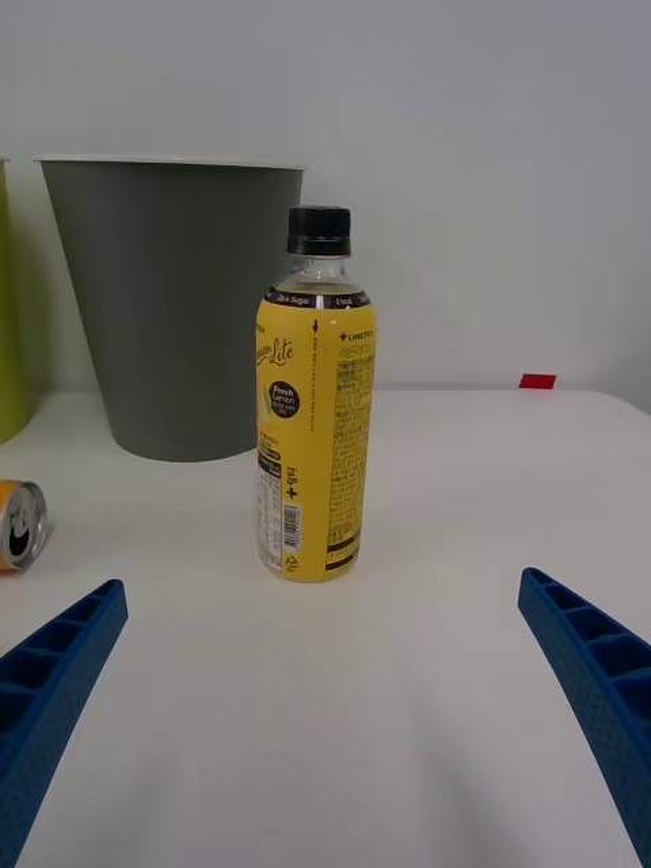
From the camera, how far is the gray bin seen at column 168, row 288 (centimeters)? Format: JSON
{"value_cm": 37.4}
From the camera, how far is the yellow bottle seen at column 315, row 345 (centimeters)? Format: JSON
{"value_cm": 25.2}
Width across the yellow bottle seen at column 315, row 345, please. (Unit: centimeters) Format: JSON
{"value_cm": 5.9}
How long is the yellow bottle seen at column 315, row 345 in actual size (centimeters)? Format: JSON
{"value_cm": 20.3}
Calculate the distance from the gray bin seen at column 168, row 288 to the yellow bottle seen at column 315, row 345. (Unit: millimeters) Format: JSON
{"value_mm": 172}
